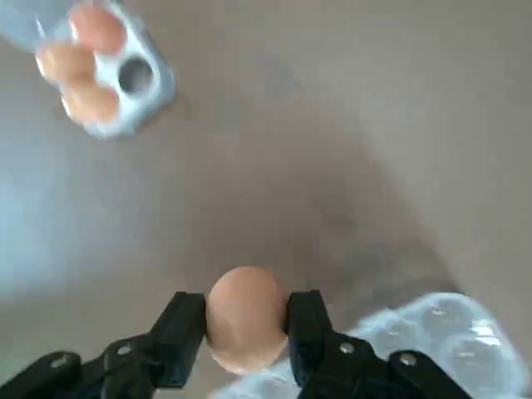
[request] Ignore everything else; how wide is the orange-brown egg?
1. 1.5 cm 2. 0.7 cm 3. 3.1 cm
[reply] 3. 3.1 cm
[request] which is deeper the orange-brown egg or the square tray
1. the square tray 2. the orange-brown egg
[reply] 1. the square tray
